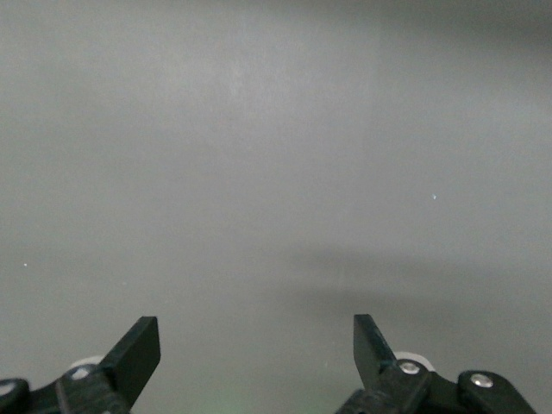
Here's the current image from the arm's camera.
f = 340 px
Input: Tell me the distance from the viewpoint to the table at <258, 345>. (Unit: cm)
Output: 59.3 centimeters
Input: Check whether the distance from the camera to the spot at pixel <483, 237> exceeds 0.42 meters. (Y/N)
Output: Y
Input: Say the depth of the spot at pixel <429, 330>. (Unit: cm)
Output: 56.7 centimeters
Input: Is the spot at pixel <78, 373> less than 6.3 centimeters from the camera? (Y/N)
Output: N
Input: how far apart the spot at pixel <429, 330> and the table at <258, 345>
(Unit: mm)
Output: 298 millimeters
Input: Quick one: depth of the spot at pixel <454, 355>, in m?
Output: 0.571 meters
